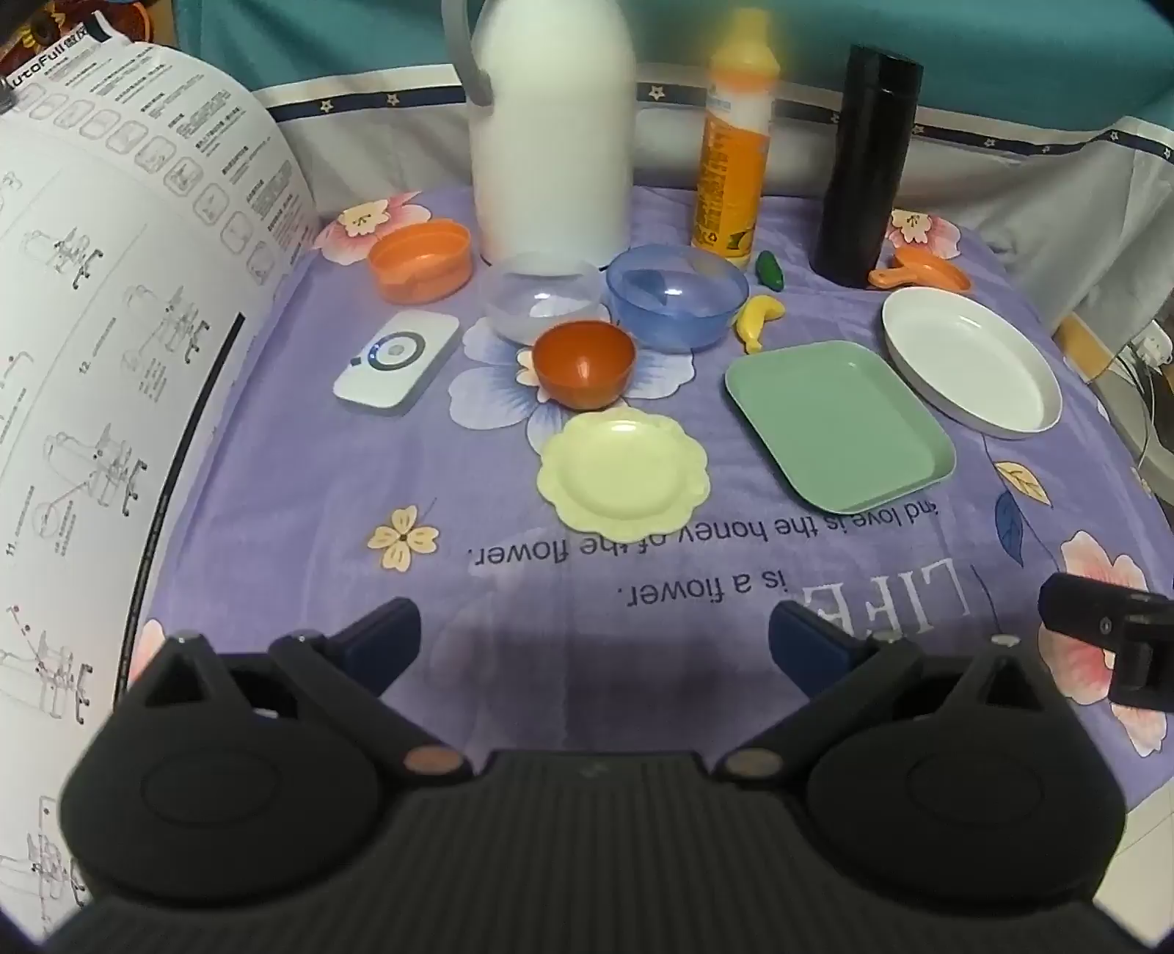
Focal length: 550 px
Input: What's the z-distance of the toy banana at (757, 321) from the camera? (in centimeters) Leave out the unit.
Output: 38.3
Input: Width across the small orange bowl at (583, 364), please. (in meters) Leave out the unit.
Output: 0.063
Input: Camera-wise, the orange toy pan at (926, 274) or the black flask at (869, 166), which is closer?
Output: black flask
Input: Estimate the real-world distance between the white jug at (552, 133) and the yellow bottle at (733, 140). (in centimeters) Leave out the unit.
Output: 13.7
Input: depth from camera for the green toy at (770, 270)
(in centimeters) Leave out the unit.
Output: 43.0
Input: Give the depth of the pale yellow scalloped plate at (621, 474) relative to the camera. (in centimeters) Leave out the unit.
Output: 30.9
